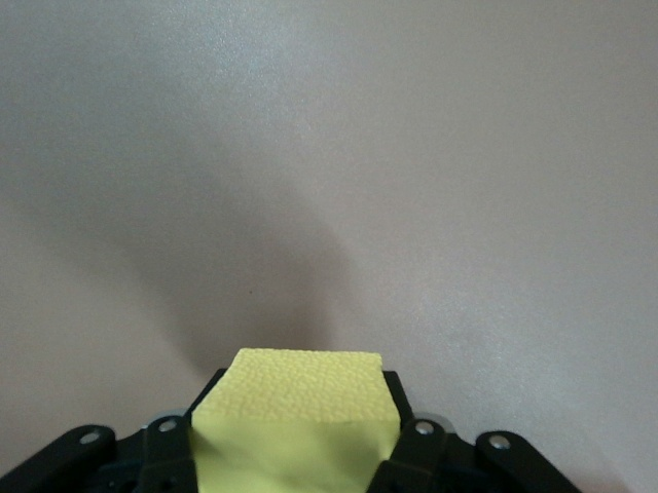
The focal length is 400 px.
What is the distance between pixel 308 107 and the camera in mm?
211

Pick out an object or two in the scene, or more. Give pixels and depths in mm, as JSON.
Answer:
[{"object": "yellow block", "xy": [296, 416], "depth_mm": 111}]

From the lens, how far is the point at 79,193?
0.21 m

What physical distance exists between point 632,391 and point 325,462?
0.684ft

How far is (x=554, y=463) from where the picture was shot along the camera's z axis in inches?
9.02

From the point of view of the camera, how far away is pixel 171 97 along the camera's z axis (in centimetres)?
21.0

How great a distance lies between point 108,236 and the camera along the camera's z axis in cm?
21.7

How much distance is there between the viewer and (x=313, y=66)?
8.22 inches

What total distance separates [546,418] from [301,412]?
18.1 cm

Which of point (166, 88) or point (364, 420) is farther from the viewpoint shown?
point (166, 88)

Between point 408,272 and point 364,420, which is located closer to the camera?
point 364,420

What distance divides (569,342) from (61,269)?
0.29 meters

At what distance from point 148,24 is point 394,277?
18.7 centimetres

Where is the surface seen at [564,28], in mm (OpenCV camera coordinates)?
(122, -117, 207)

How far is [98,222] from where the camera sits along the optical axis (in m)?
0.22

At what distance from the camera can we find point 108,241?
21.8 cm

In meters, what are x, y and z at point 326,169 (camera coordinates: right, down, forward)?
(-0.003, -0.043, 0.214)
